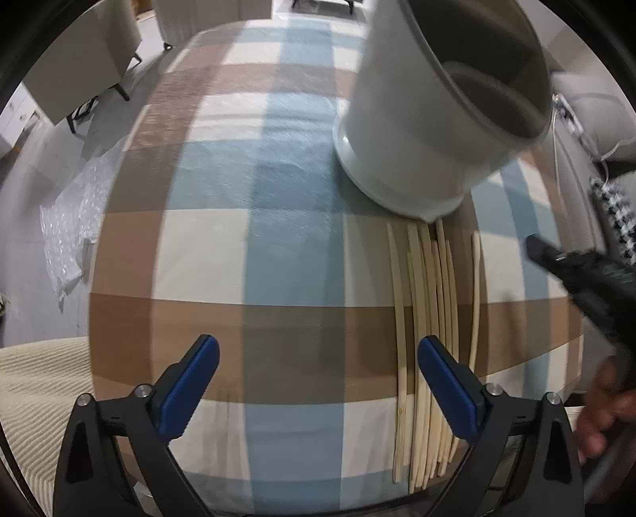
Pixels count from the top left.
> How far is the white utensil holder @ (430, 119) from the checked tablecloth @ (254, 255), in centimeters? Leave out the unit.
12.7
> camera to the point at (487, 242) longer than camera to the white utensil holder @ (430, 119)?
yep
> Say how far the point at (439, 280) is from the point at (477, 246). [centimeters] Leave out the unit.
6.1
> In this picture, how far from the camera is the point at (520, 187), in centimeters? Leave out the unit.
22.4
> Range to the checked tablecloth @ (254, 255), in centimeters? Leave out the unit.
15.4
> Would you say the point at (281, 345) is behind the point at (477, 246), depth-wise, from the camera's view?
nope
